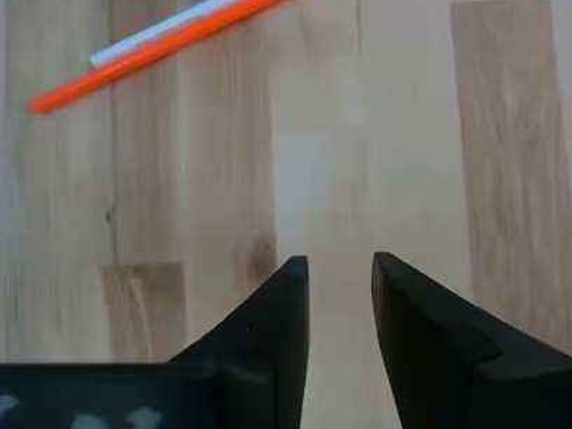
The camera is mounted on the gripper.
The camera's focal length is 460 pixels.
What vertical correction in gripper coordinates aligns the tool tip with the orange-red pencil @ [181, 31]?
Up by 55 millimetres
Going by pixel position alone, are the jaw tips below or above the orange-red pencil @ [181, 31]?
Below
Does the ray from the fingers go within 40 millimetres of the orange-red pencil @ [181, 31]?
No
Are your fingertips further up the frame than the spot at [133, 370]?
Yes
